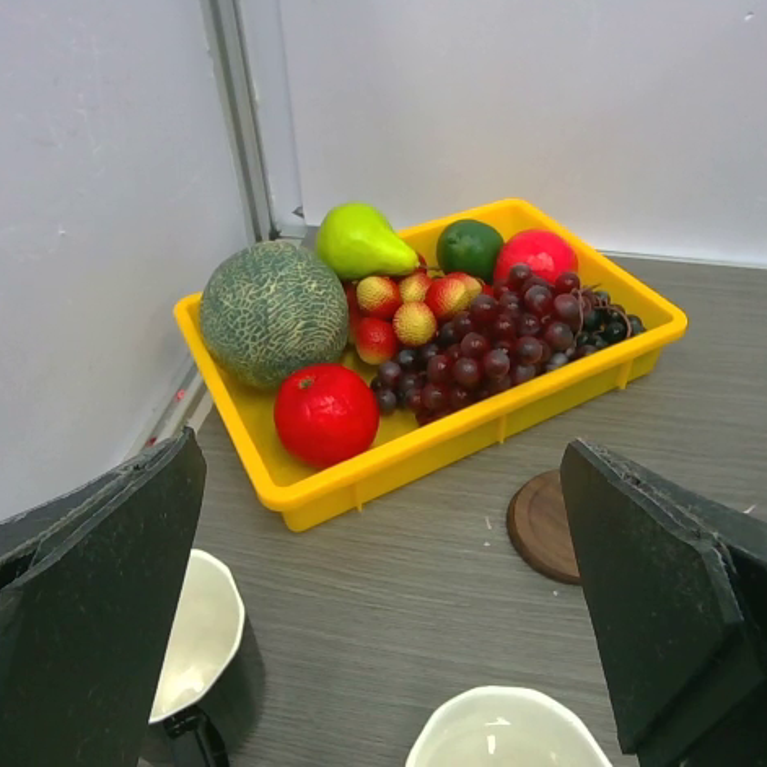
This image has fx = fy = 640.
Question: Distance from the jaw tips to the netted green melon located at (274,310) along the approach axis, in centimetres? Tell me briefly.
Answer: Something like 26.0 cm.

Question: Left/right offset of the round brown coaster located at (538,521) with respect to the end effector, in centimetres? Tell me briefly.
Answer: Maybe 9.9 cm right.

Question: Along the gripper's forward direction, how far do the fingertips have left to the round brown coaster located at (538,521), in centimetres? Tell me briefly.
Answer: About 12.4 cm, forward only.

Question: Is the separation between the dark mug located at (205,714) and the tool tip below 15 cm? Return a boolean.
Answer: False

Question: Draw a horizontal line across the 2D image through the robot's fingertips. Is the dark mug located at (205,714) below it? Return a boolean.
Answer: True.

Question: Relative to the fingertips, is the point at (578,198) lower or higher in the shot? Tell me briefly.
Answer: The point at (578,198) is higher in the shot.

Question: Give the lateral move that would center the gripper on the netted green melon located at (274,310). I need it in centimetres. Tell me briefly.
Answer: Best guess: 8.7 cm left.

